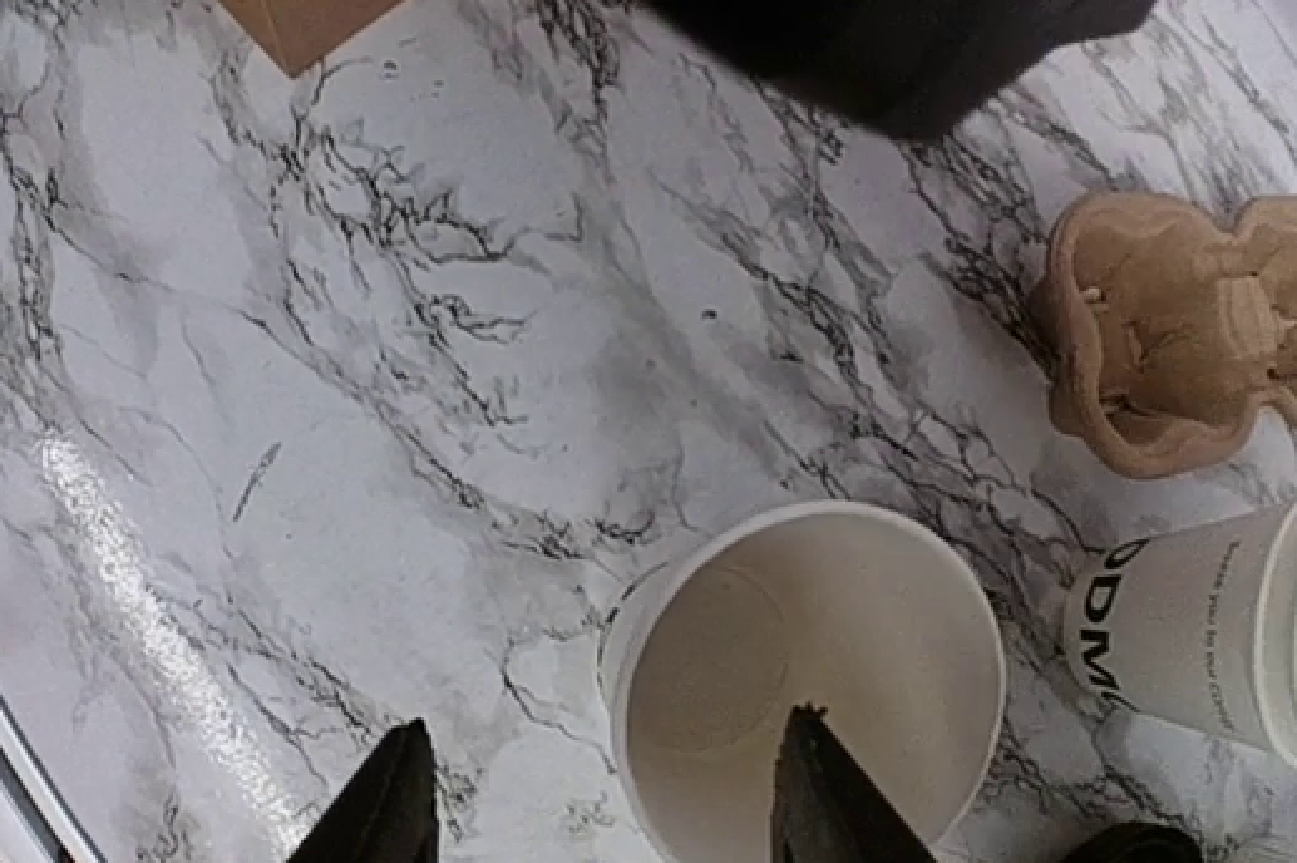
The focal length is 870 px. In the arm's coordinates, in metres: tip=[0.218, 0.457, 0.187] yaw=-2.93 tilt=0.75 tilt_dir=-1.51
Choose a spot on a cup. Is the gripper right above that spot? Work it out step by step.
Cup: at (698, 733)
Going straight down, the gripper lands at: (526, 647)
Gap right in the picture ≈ 0.053 m
Gap up in the picture ≈ -0.029 m
Picture right, in the arm's axes = (cos(yaw), sin(yaw)) = (cos(-2.93), sin(-2.93)) = (-0.978, -0.210)
Picture up, in the arm's axes = (-sin(yaw), cos(yaw)) = (0.210, -0.978)
Move = gap right × picture right + gap up × picture up = 0.053 × (-0.978, -0.210) + (-0.029) × (0.210, -0.978) = (-0.058, 0.017) m
Goal = tip + move = (0.218, 0.457) + (-0.058, 0.017) = (0.160, 0.474) m
Distance to move = √((-0.058)² + 0.017²) = 0.060 m
Lined up (within 0.02 m)? 0.060 ≥ 0.02, so no
